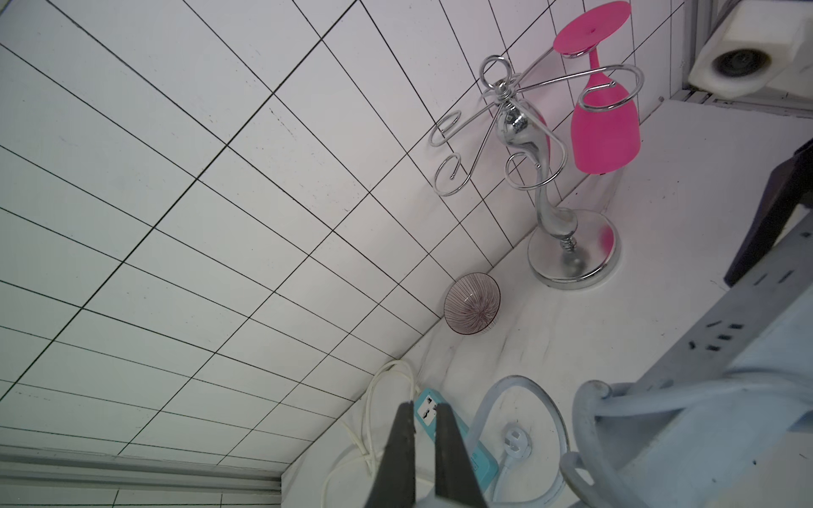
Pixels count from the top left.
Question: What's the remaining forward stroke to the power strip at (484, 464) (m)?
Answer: 0.163 m or so.

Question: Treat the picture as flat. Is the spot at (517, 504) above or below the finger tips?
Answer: In the picture, the spot at (517, 504) is below the finger tips.

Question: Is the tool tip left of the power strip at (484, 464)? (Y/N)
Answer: Y.

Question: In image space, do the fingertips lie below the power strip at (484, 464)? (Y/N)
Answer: N.

